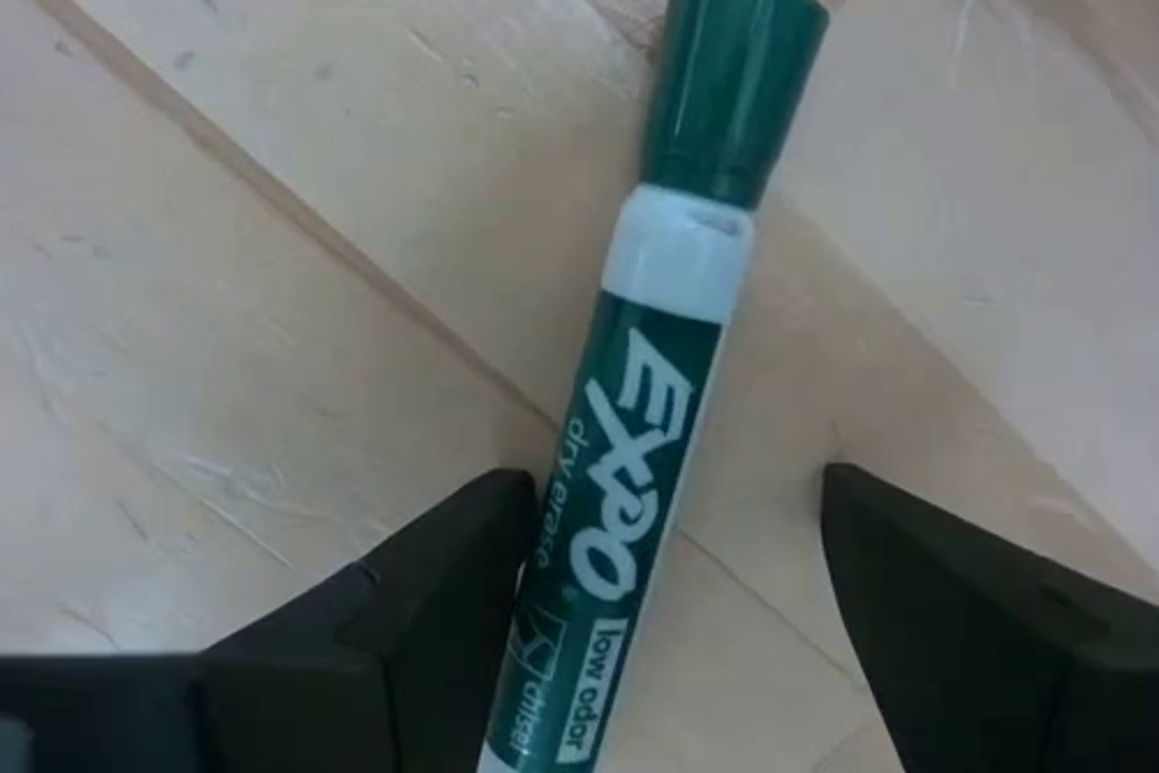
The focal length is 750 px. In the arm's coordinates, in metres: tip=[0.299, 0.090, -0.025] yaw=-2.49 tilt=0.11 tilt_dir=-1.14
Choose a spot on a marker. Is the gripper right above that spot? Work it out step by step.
Marker: at (743, 24)
Going straight down, the gripper lands at: (667, 488)
Gap right in the image ~ 0.003 m
Gap up in the image ~ 0.058 m
Image right, in the arm's axes = (cos(yaw), sin(yaw)) = (cos(-2.49), sin(-2.49)) = (-0.795, -0.606)
Image up, in the arm's axes = (-sin(yaw), cos(yaw)) = (0.606, -0.795)
Move = gap right * image right + gap up * image up = 0.003 * (-0.795, -0.606) + 0.058 * (0.606, -0.795) = (0.033, -0.048) m
New position = tip + move = (0.299, 0.090) + (0.033, -0.048) = (0.332, 0.042) m
Length of the move = sqrt(0.033**2 + (-0.048)**2) = 0.058 m
Lined up (within 0.02 m)? 0.058 >= 0.02, so no
